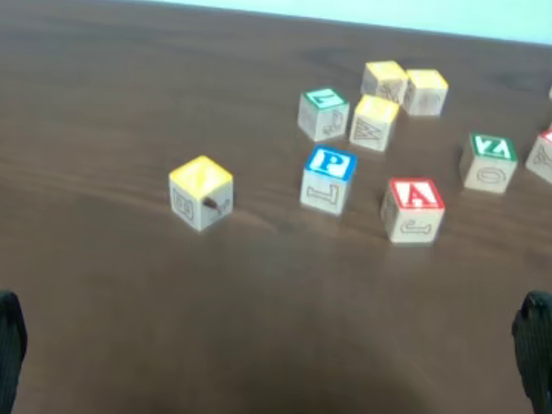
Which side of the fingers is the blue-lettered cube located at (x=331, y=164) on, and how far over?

44 millimeters right, more or less.

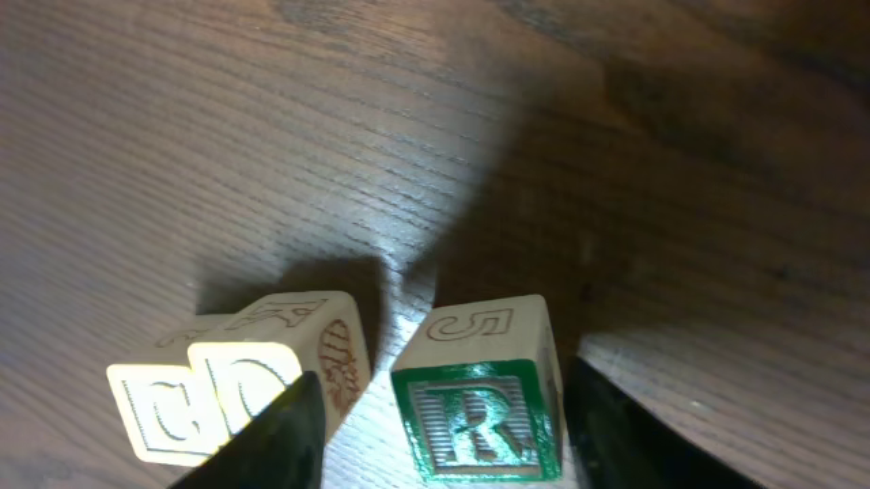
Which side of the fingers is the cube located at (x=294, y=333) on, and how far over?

31 millimeters left, more or less.

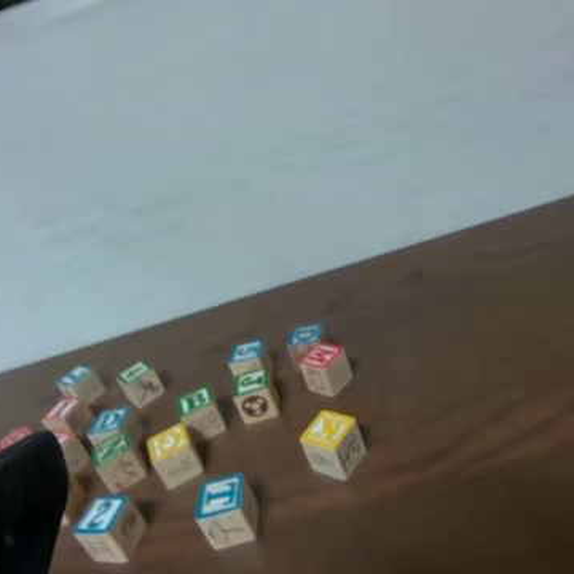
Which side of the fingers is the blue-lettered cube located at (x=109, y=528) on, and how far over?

133 millimeters left, more or less.

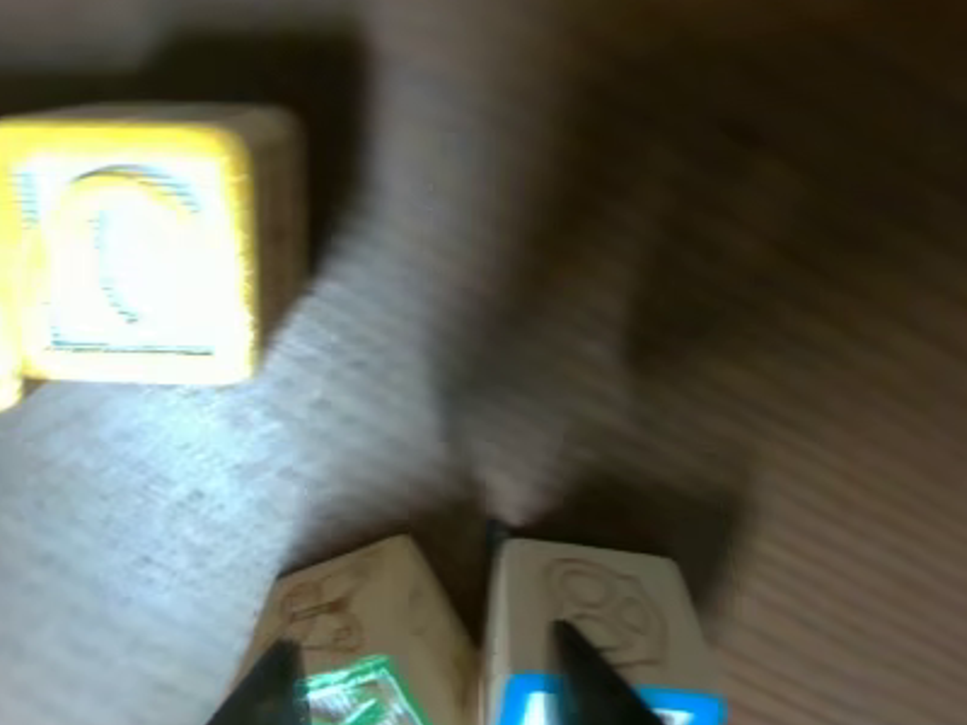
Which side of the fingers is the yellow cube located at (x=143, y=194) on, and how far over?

28 millimeters left, more or less.

